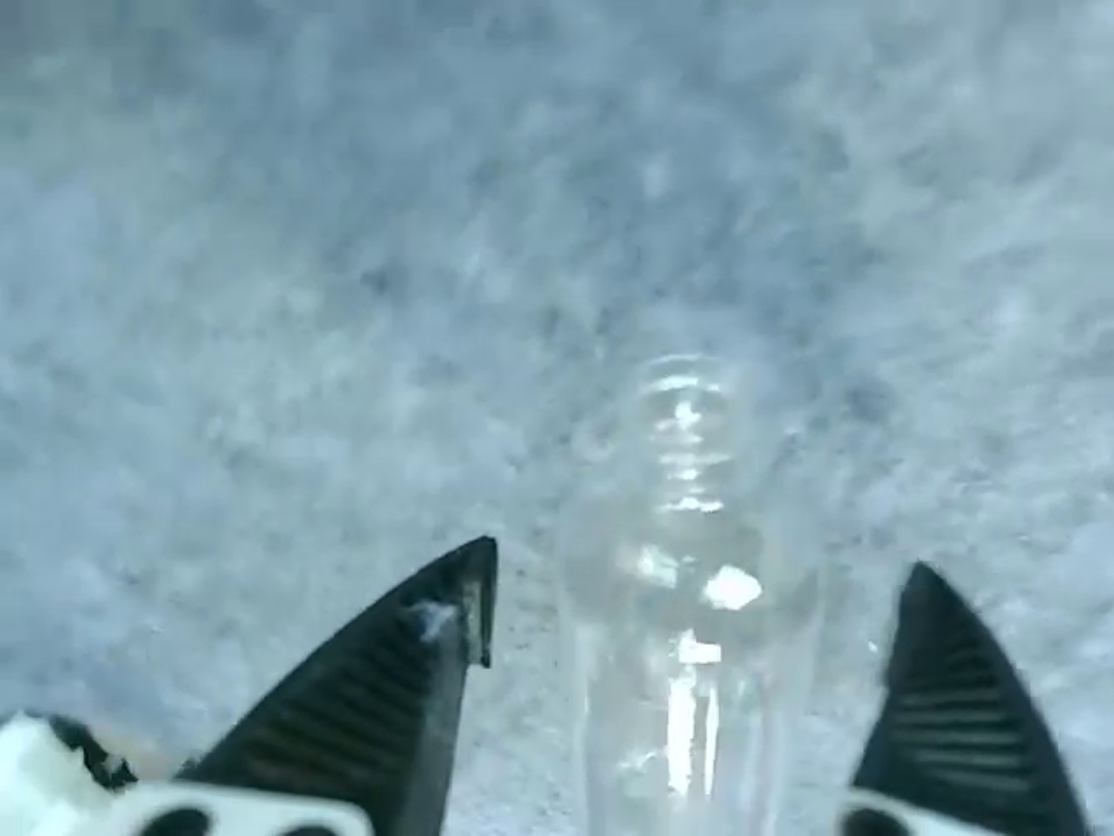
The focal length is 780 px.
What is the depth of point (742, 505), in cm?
13.7
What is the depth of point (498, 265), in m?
0.122
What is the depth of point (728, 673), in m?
0.153
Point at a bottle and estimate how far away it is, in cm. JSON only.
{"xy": [690, 601], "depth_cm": 14.6}
